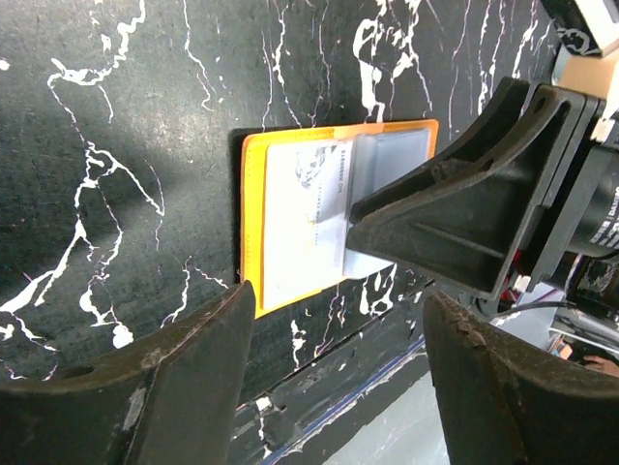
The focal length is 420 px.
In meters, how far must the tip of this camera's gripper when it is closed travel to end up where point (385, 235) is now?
0.07

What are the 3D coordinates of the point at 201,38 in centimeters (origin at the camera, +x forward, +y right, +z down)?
(17.3, -4.3, -7.8)

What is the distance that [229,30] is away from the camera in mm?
179

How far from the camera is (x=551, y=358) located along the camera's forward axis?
0.08 m

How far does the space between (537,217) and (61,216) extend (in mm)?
204

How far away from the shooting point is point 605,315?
42.1cm

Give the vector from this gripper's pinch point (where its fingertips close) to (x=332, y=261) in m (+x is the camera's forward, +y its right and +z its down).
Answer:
(0.113, 0.005, -0.001)

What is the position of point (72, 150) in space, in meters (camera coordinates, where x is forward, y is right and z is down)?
(0.158, -0.086, -0.030)

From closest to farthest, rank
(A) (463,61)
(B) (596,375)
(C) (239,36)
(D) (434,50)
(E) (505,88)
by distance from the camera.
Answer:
(B) (596,375) < (C) (239,36) < (E) (505,88) < (D) (434,50) < (A) (463,61)

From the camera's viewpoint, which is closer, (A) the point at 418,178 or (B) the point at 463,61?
(A) the point at 418,178

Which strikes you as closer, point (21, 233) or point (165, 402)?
point (165, 402)

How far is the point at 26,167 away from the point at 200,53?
7.7cm

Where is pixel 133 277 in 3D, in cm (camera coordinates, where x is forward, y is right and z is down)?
(19.1, -7.7, 2.0)

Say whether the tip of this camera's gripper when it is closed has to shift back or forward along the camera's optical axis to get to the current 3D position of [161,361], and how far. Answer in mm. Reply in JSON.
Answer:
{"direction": "back", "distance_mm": 72}

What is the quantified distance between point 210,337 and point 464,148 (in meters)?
0.18

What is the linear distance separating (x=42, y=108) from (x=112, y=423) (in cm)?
12.8

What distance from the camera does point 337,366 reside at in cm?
32.5

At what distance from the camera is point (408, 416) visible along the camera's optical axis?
1.488ft

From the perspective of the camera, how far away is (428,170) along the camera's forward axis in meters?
0.23

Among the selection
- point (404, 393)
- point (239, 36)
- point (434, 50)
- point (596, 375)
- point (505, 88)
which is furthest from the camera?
point (404, 393)

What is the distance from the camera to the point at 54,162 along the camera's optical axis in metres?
0.16

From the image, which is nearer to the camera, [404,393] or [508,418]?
[508,418]

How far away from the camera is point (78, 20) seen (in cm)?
14.6

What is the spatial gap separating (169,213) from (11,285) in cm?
6.3

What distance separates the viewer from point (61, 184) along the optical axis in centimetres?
16.0

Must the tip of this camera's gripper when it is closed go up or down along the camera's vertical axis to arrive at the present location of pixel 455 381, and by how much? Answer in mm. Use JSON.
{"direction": "down", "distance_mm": 17}
